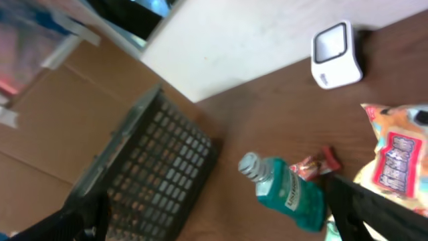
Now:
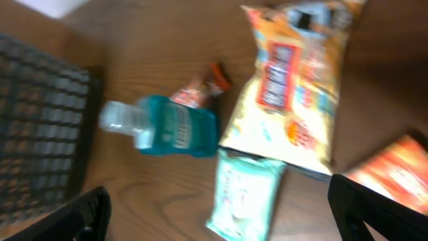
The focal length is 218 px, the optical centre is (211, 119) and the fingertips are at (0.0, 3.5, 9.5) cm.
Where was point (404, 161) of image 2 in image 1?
out of view
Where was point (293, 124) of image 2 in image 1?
[418, 212]
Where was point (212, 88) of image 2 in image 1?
[321, 166]
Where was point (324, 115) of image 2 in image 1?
out of view
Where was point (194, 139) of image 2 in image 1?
[301, 205]
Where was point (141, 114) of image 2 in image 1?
[266, 167]
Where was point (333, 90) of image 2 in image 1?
out of view
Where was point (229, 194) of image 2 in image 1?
out of view
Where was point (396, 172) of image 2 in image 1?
out of view
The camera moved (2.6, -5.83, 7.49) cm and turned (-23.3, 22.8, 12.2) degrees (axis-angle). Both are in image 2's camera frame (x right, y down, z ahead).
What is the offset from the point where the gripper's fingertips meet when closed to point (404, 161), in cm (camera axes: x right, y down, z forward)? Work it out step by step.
Same point in image 1: out of view, so can't triangulate
Depth by eye: about 19.8 cm
Right of the camera: about 17.8 cm
Down from the camera: about 3.9 cm
From the fingertips = (right, down, depth) - fingertips = (17.8, 3.9, 19.8) - (0.0, 3.5, 9.5) = (17.8, 0.4, 10.3) cm
Would the fingertips close on that exact spot? no
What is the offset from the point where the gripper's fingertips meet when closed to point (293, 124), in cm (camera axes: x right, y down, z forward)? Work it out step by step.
Same point in image 1: (418, 212)
Lens distortion: small
With the camera's turn undone = (418, 212) rotated by (23.3, -22.8, -12.2) degrees = (291, 83)
Parallax in y = 83 - 124 = -41 px
Pixels from centre = 83 - 119 = -36 px
Depth = (focal length * move down - pixels from centre * move ahead) / parallax = (218 * (-5.83) - (-36) * 7.49) / (-41) = (-1270.94 - (-269.64)) / (-41) = -1001.3 / (-41) = 24.4 cm
Right of the camera = (x - centre x) * depth / focal length = (293 - 211) * 24.4 / 218 = 9.2 cm
Down from the camera = (y - centre y) * depth / focal length = (124 - 119) * 24.4 / 218 = 0.6 cm
From the fingertips = (right, down, depth) - fingertips = (9.2, 0.6, 24.4) - (0.0, 3.5, 9.5) = (9.2, -2.9, 14.9) cm
Would the fingertips close on that exact spot? no
